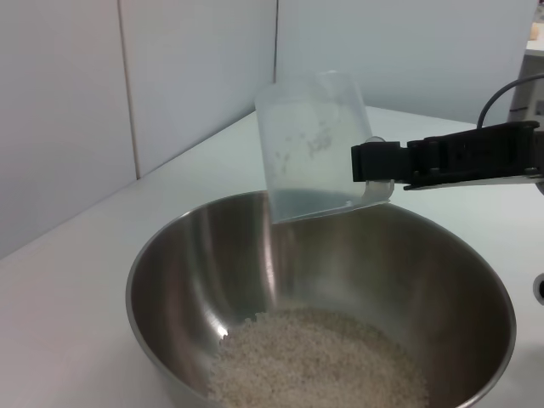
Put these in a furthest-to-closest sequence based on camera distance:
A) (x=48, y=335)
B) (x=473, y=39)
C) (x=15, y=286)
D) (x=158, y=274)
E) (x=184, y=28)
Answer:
(x=473, y=39) > (x=184, y=28) > (x=15, y=286) > (x=48, y=335) > (x=158, y=274)

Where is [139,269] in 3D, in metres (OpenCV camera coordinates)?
(-0.075, 0.038, 0.308)

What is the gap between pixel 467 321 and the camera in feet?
1.037

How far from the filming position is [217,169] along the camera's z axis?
2.072 feet

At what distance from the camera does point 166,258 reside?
0.339 metres

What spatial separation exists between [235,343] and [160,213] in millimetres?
207

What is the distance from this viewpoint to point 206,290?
373 millimetres

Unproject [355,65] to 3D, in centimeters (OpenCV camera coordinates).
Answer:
(14.6, -23.1, 85.0)

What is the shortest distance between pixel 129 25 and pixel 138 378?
0.352 m

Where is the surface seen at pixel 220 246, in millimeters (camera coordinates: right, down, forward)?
(-34, 30, 382)

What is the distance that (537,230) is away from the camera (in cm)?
52.7

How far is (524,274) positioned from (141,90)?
424 mm

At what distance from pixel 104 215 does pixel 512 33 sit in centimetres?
62.8

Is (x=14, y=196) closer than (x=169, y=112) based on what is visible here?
Yes

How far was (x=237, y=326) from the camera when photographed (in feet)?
1.262

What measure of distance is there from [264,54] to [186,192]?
0.353 m

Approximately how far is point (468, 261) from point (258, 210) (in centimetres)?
15.3

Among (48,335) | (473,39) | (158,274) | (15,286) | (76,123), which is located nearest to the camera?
(158,274)

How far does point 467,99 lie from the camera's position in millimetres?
821

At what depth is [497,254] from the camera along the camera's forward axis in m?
0.487

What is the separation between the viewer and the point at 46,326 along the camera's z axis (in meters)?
0.388

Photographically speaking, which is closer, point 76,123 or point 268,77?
point 76,123

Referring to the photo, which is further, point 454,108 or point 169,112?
point 454,108
